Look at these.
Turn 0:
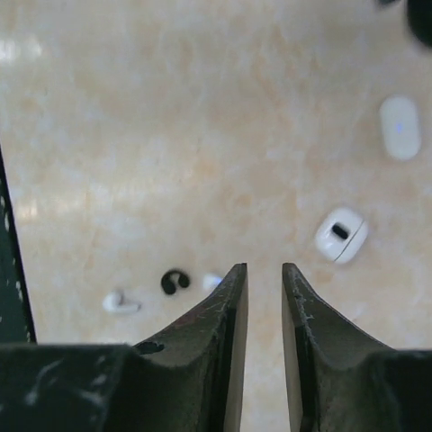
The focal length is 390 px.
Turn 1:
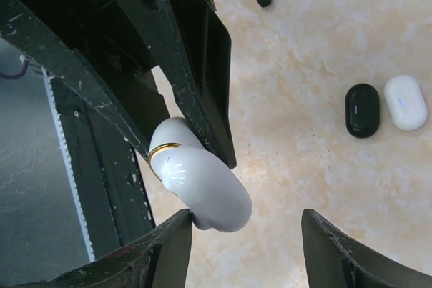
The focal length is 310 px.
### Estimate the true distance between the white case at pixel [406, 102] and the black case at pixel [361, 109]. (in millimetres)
It comes to 50 millimeters.

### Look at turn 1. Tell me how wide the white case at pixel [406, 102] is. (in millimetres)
Looks like 41 millimeters.

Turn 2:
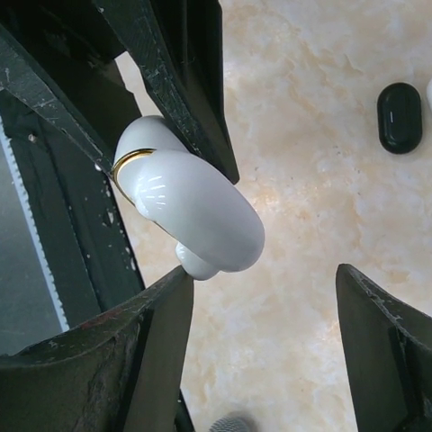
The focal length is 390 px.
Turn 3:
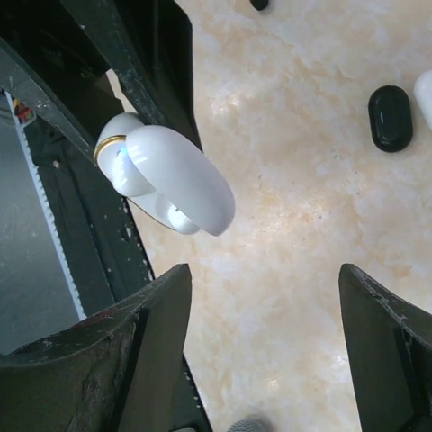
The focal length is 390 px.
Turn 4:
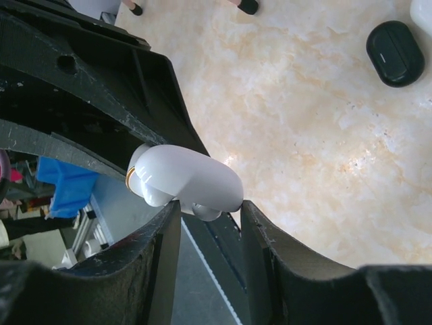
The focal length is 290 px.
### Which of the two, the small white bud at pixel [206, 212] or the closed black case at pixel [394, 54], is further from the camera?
It's the closed black case.

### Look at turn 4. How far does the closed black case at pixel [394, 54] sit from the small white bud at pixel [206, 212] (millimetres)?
Estimated: 263 millimeters.

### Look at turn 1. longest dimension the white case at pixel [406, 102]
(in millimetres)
67 millimeters end to end.

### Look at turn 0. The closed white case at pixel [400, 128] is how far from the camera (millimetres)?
I'd say 391 millimeters.

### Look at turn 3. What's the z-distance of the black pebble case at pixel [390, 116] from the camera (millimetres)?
The camera is 381 millimeters from the black pebble case at pixel [390, 116].

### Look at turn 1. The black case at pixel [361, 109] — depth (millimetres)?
About 372 millimeters.

